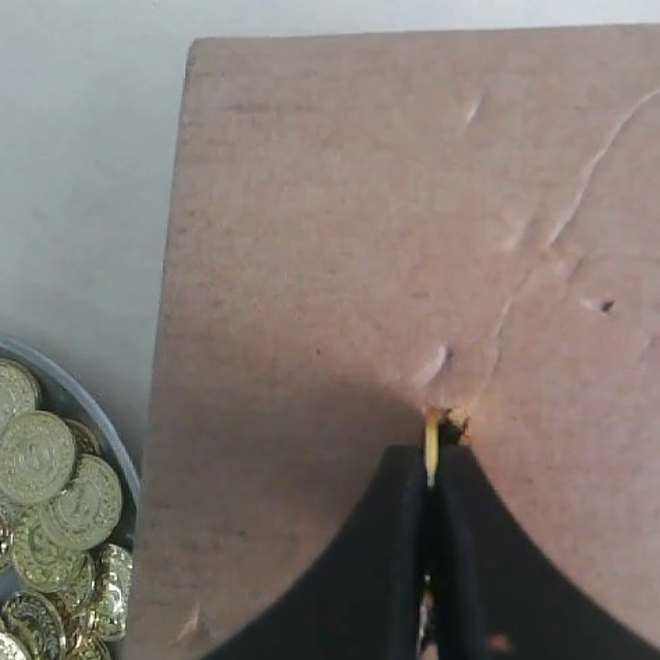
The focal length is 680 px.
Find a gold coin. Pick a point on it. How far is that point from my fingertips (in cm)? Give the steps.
Where the fingertips would meet: at (422, 490), depth ≈ 12.0 cm
Gold coin: at (80, 518), depth ≈ 25.5 cm
Ahead = object depth − fingertip depth = 25.5 − 12.0 = 13.5 cm
Right of the fingertips ≈ -12.6 cm
Down from the fingertips ≈ 4.5 cm
Straight-line distance = √(ahead² + right² + down²) = √(13.5² + (-12.6)² + 4.5²) = 19.0 cm
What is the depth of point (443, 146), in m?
0.147
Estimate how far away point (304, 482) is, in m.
0.145
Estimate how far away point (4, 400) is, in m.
0.264
